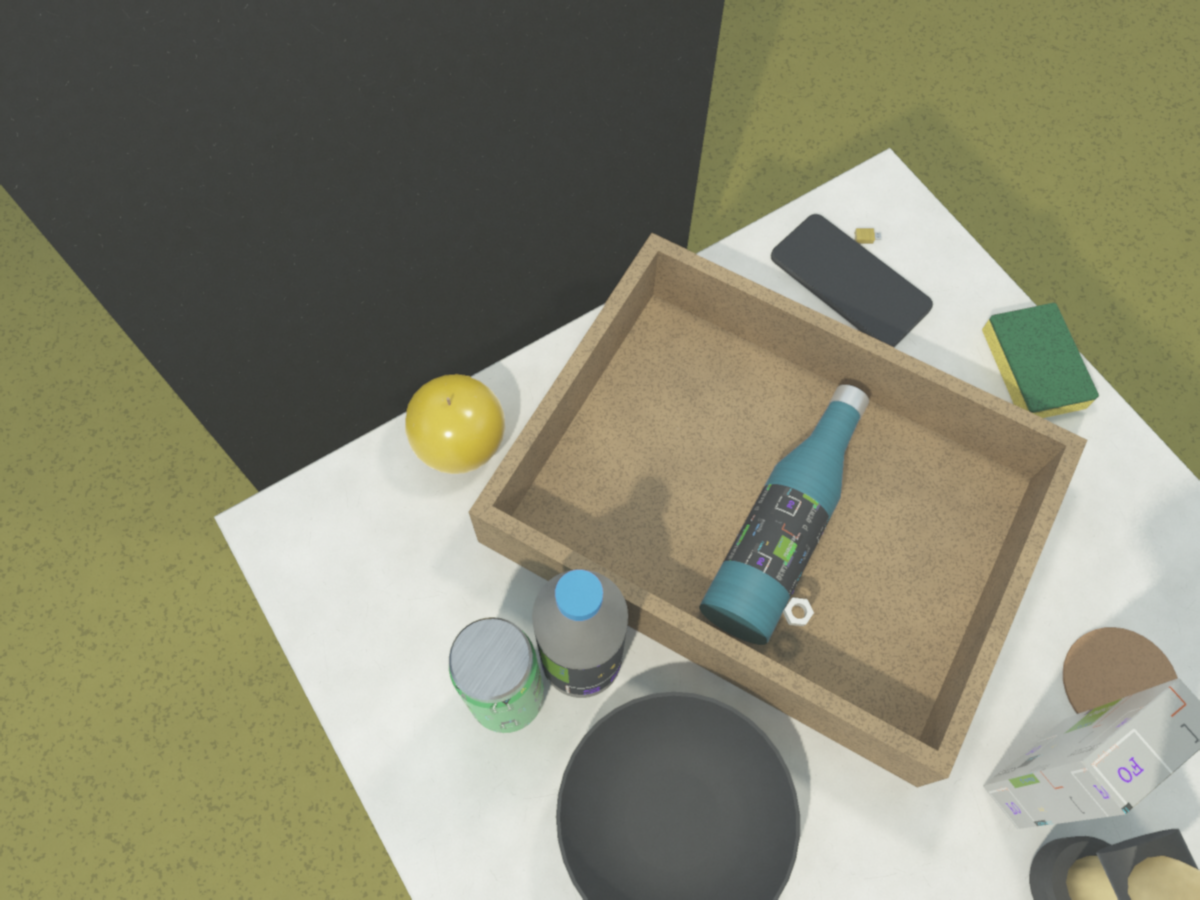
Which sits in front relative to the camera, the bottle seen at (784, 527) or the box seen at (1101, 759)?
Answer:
box
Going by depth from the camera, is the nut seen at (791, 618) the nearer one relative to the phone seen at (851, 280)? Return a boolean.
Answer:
true
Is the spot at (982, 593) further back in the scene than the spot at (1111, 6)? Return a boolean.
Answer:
false
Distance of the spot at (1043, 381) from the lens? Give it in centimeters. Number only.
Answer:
89
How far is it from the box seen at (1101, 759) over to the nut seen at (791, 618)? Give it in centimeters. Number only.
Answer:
23
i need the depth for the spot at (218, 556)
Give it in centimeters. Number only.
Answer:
174
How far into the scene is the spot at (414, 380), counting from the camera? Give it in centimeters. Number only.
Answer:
148
